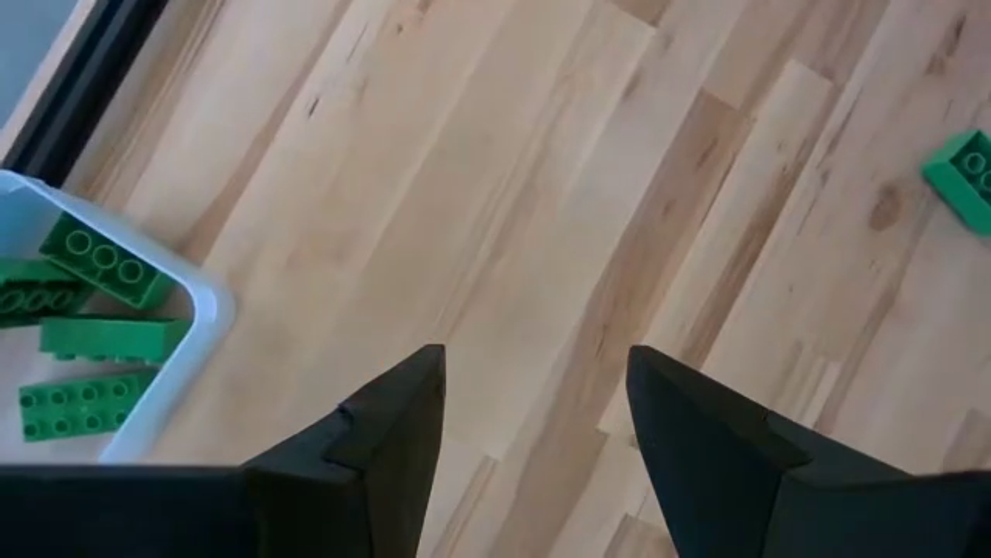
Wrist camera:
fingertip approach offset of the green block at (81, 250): 17.5 centimeters
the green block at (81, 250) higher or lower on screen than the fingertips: Higher
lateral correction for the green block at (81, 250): Left
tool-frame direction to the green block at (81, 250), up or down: Down
